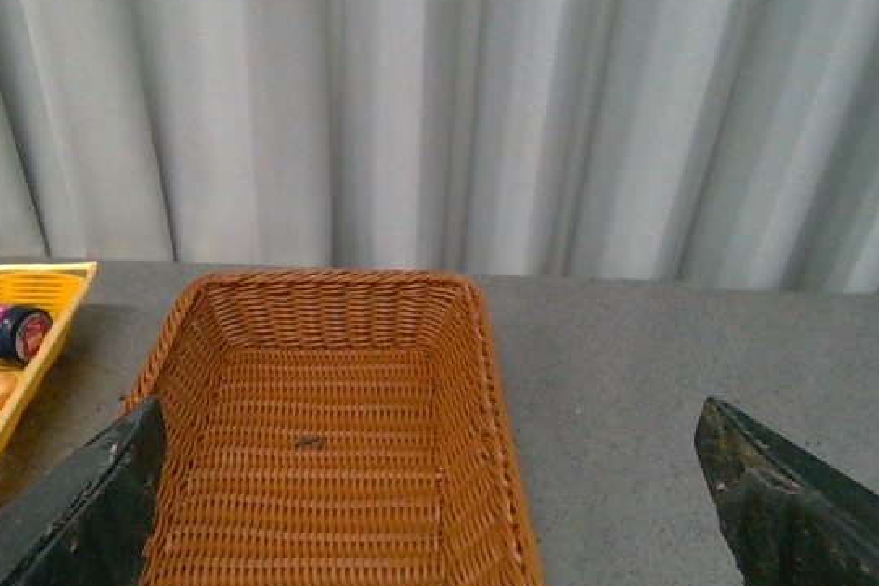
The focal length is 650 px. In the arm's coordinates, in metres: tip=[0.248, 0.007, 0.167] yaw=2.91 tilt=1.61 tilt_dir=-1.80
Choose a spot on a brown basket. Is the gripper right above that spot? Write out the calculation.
Brown basket: at (340, 504)
Spot straight below the gripper: below the picture
Gap right in the picture: about -0.031 m
Gap up in the picture: about 0.215 m
Picture right, in the arm's axes = (cos(yaw), sin(yaw)) = (cos(2.91), sin(2.91)) = (-0.973, 0.230)
Picture up, in the arm's axes = (-sin(yaw), cos(yaw)) = (-0.230, -0.973)
Move = gap right * picture right + gap up * picture up = -0.031 * (-0.973, 0.230) + 0.215 * (-0.230, -0.973) = (-0.019, -0.216) m
New position = tip + move = (0.248, 0.007) + (-0.019, -0.216) = (0.229, -0.209) m
Length of the move = sqrt((-0.019)^2 + (-0.216)^2) = 0.217 m
Lined up (within 0.02 m)? 0.217 >= 0.02, so no
